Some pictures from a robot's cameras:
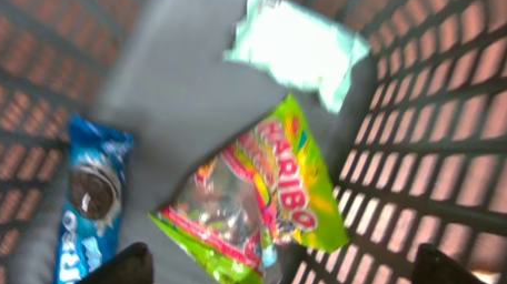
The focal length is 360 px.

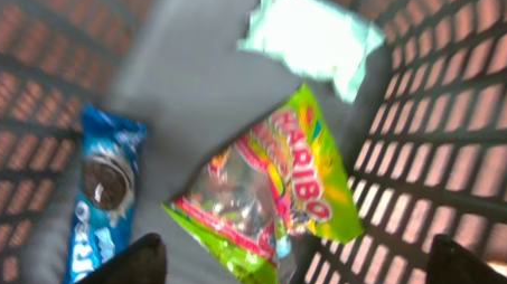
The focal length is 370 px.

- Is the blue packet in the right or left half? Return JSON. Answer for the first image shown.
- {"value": "left"}
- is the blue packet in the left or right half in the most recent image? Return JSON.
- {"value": "left"}
